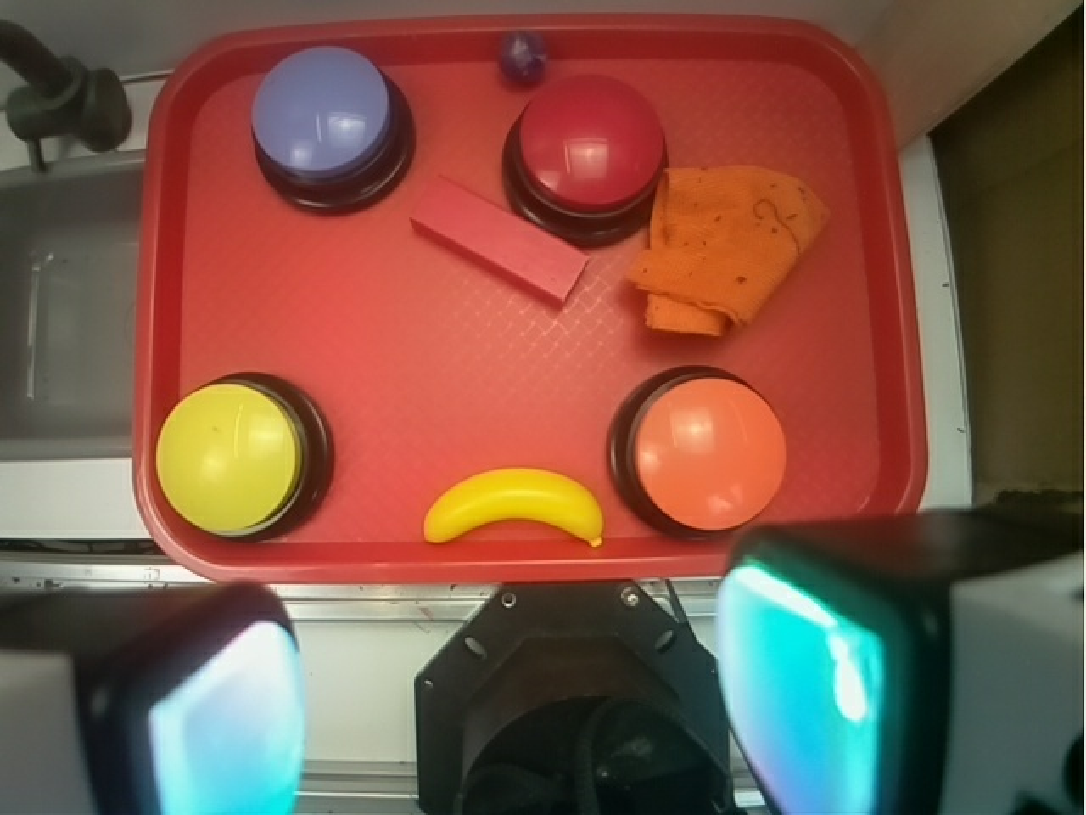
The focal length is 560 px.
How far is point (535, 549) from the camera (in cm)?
29.2
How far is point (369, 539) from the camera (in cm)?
30.1
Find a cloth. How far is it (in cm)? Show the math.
Location: (730, 248)
Endpoints: (648, 227), (788, 275)
Apparent size = √((788 − 648)² + (275 − 227)²) = 148 px
Physical size ≈ 7.8 cm
Distance = focal length × physical size / apparent size = 560 × 7.8 / 148 = 29.5 cm
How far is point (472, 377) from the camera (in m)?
0.309
